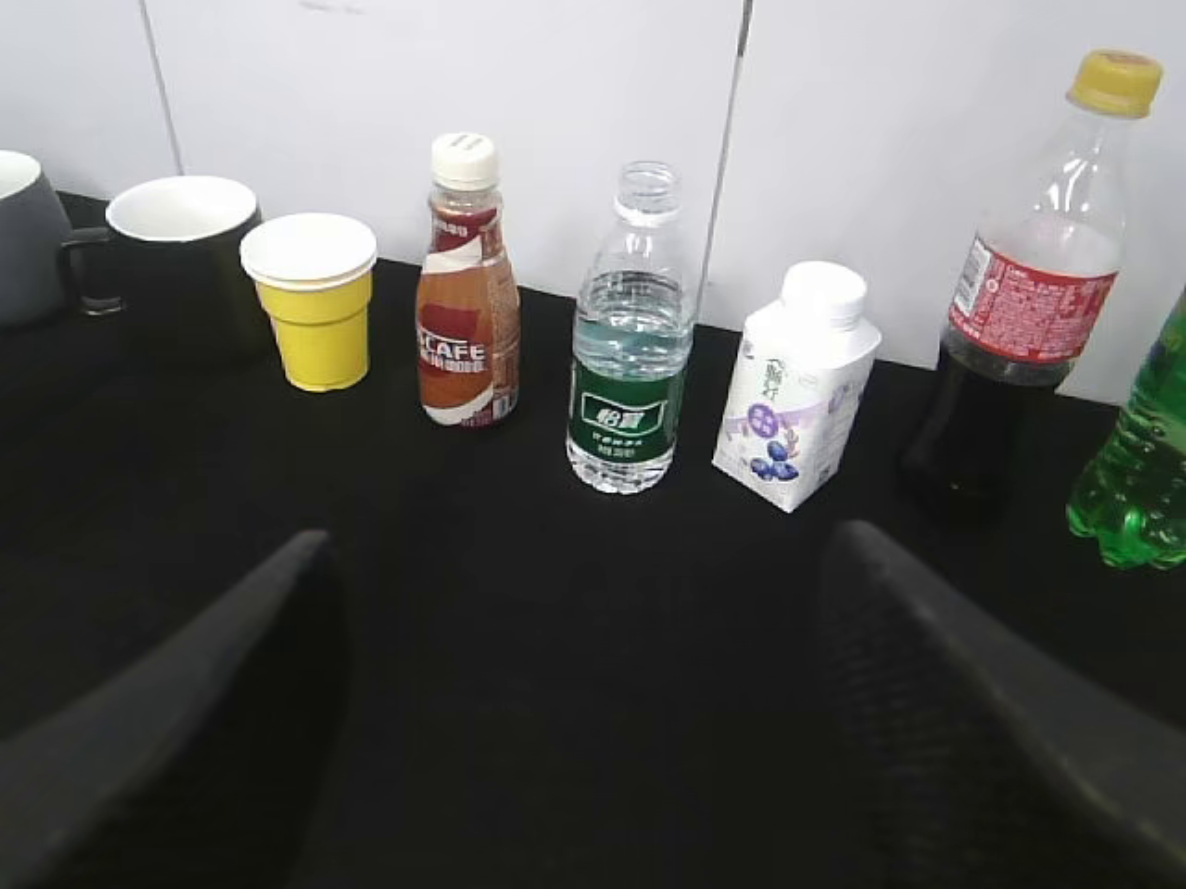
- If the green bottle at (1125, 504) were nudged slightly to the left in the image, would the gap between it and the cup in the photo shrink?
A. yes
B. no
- A
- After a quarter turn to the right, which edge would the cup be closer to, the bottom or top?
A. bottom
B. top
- B
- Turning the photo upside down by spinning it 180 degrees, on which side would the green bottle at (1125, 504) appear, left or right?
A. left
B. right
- A
